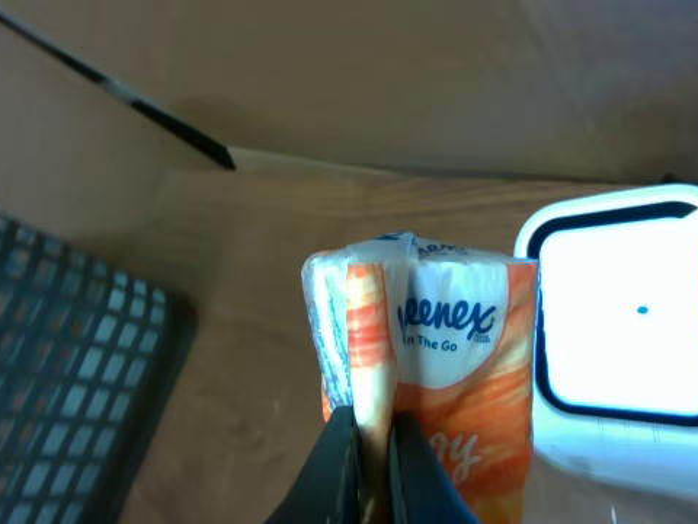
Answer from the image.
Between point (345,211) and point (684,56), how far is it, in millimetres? My estimate is 316 mm.
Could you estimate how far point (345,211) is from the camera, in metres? Approximately 0.463 m.
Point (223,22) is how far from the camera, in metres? About 0.346 m from the camera.
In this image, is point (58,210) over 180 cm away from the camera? no
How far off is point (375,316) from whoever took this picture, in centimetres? About 8.6 cm from the camera.
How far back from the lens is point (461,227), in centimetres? I'd say 35.8 cm.
